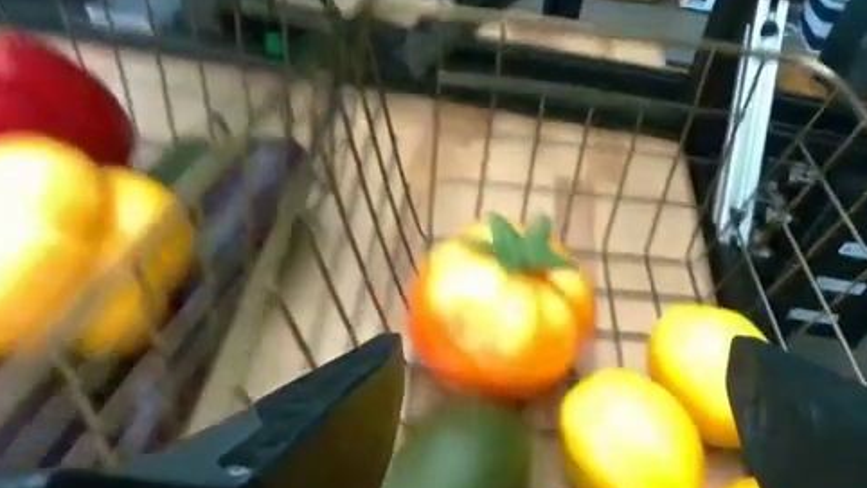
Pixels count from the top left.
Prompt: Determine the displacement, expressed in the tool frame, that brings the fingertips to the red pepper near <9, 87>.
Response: Move 225 mm left, 43 mm up and 159 mm forward.

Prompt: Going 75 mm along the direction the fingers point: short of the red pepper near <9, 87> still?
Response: yes

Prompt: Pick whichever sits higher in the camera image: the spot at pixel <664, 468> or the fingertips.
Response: The fingertips are higher in the camera image.

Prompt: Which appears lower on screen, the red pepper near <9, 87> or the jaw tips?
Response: In the photo, the jaw tips appear lower than the red pepper near <9, 87>.

